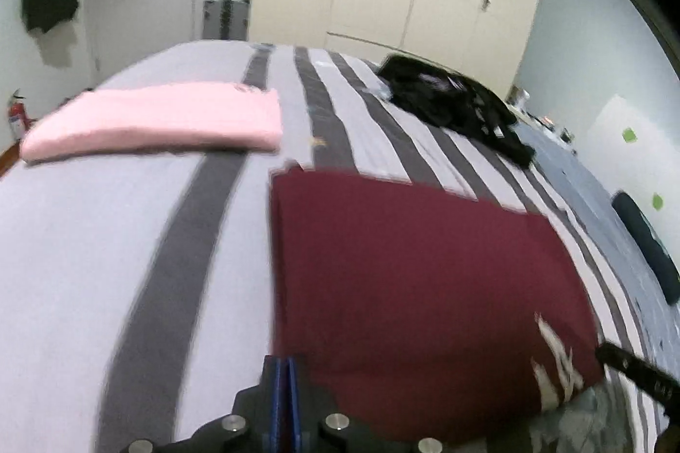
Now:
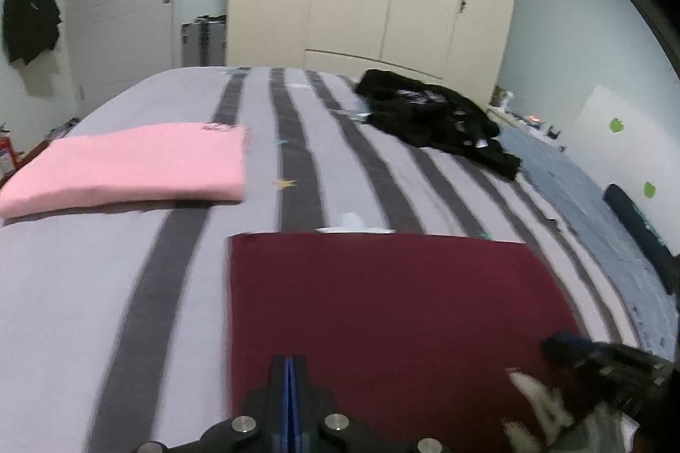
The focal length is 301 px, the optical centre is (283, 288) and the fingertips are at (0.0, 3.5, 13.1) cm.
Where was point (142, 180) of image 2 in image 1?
[177, 125]
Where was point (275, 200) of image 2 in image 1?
[309, 154]
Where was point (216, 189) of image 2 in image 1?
[252, 138]
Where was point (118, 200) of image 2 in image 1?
[150, 144]
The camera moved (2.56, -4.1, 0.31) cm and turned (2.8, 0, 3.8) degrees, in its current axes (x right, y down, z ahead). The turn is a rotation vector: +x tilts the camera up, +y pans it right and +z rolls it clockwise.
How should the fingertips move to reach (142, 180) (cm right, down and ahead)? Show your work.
Match in image 1: (177, 125)
Lens distortion: too large to triangulate
Depth by eye ≈ 27.1 cm
Right of the camera ≈ -14.5 cm
Down from the camera ≈ -11.1 cm
From the fingertips = (right, down, depth) - fingertips = (-14.5, -11.1, 27.1) - (0.0, 3.5, 13.1) = (-14.5, -14.6, 14.0) cm
Would closing now pinch that exact spot? no
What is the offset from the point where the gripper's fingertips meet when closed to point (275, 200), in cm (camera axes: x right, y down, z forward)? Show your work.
Match in image 1: (309, 154)
Lens distortion: too large to triangulate
Depth by eye ≈ 30.2 cm
Right of the camera ≈ -0.8 cm
Down from the camera ≈ -9.1 cm
From the fingertips = (right, down, depth) - fingertips = (-0.8, -9.1, 30.2) - (0.0, 3.5, 13.1) = (-0.8, -12.6, 17.1) cm
Would closing now pinch that exact spot? no
